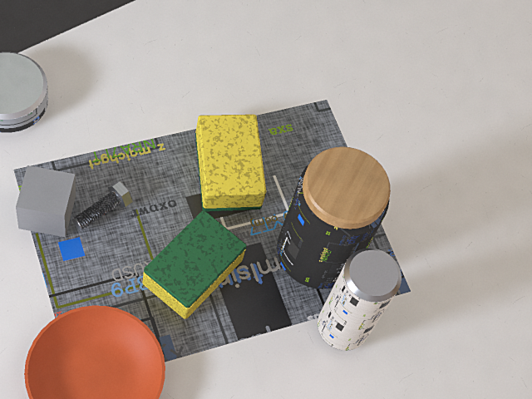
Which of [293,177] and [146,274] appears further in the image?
[293,177]

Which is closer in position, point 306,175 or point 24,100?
point 306,175

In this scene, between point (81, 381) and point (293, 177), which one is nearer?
point (81, 381)

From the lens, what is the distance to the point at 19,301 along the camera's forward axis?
1014 mm

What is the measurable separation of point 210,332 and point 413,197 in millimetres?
275

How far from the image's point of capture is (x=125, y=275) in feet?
3.420

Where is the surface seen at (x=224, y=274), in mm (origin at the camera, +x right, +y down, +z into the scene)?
(-42, 75, 1037)

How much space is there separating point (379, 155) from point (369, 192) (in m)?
0.207

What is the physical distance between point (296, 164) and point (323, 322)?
0.198m

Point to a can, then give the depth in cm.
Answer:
(358, 298), 92.7 cm

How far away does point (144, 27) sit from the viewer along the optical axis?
119.0 centimetres

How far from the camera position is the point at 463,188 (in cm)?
115.0

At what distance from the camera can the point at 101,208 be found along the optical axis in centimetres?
105.3

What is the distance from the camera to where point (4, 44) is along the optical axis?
1560 mm

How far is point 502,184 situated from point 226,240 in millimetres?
332

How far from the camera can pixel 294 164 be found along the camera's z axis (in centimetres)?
113.3

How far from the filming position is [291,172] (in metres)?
1.127

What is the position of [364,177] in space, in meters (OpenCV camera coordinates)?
(0.091, -0.020, 0.961)
